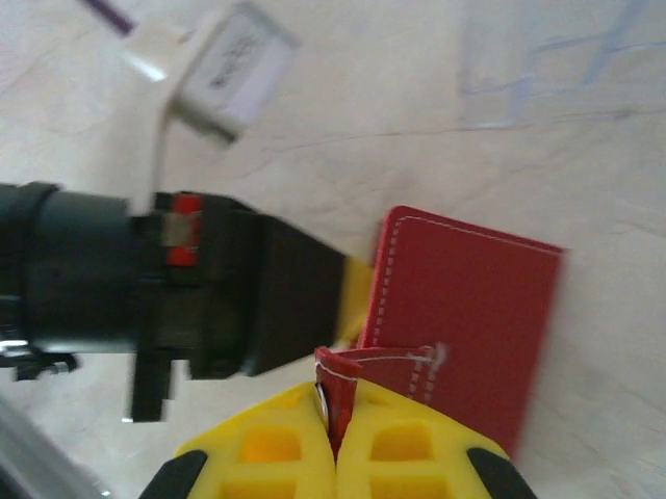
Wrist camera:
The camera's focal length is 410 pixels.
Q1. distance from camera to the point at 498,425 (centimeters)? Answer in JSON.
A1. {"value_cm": 14.7}

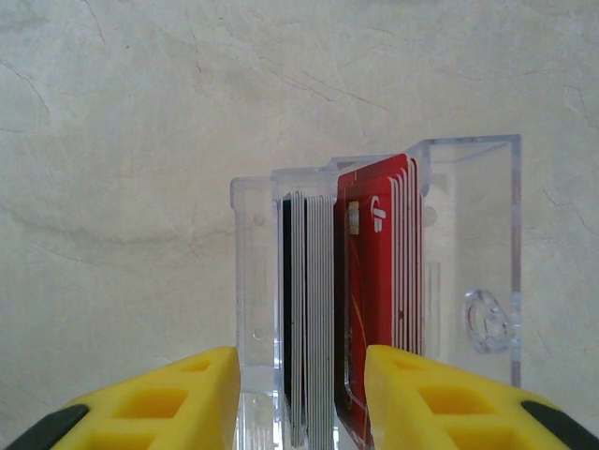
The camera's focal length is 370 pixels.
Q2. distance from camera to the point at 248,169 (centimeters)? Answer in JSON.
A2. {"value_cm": 20.1}

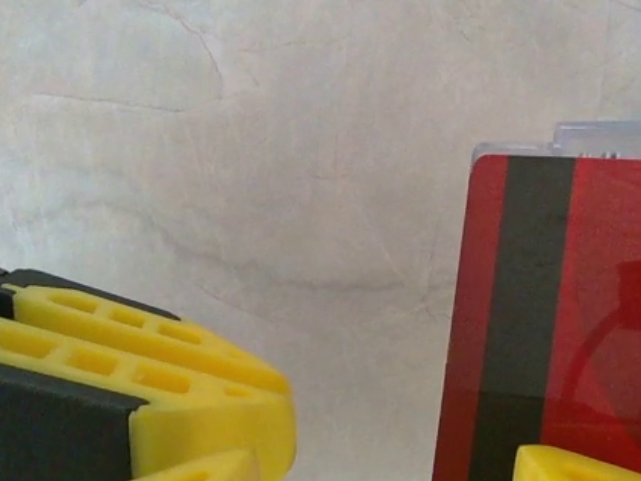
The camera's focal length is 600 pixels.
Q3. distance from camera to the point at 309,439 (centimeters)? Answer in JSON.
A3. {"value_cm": 20.7}

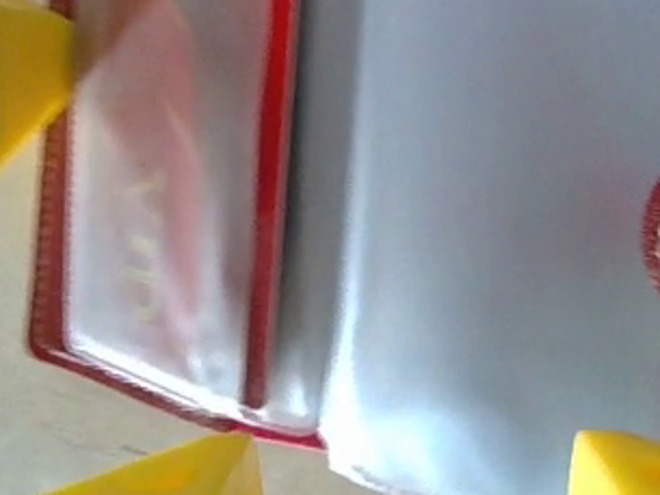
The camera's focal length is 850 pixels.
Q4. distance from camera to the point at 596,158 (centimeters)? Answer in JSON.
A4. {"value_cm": 11.0}

